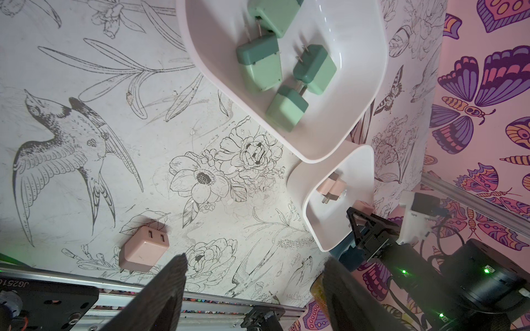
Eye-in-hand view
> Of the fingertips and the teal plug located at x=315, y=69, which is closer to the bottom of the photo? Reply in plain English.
The fingertips are closer to the bottom edge than the teal plug located at x=315, y=69.
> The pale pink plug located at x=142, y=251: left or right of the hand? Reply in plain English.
To grasp the pale pink plug located at x=142, y=251, the jaws have to slide left.
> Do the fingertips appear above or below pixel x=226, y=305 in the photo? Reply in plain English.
The fingertips appear above pixel x=226, y=305 in the photo.
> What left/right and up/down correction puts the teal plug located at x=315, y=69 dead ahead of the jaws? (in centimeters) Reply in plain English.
For a straight-on approach to the teal plug located at x=315, y=69, shift the end effector 7.4 centimetres to the right and 8.0 centimetres up.
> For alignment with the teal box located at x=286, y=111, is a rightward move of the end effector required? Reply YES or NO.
YES
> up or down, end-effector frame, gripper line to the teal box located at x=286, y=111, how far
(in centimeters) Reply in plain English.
The TCP, moving up or down in the tool frame to center on the teal box located at x=286, y=111, needs to go 3.5 centimetres up.
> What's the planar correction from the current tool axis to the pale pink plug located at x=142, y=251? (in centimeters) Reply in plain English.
The alignment correction needed for the pale pink plug located at x=142, y=251 in the end effector's frame is 14.1 centimetres to the left and 10.8 centimetres down.
